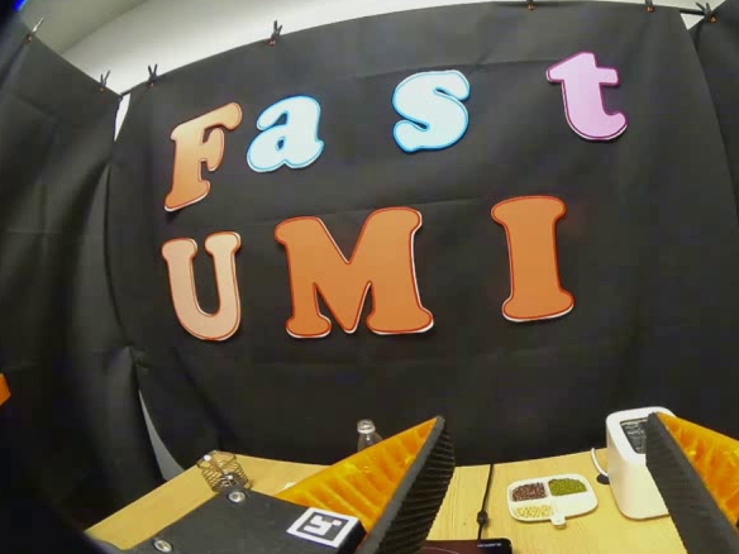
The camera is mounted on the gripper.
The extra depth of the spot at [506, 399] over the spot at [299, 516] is 77.0 cm.
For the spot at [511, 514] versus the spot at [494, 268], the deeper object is the spot at [494, 268].
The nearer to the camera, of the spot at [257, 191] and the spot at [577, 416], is the spot at [577, 416].
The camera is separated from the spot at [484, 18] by 89.0 cm.
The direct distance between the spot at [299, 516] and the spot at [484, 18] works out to 122.3 cm.
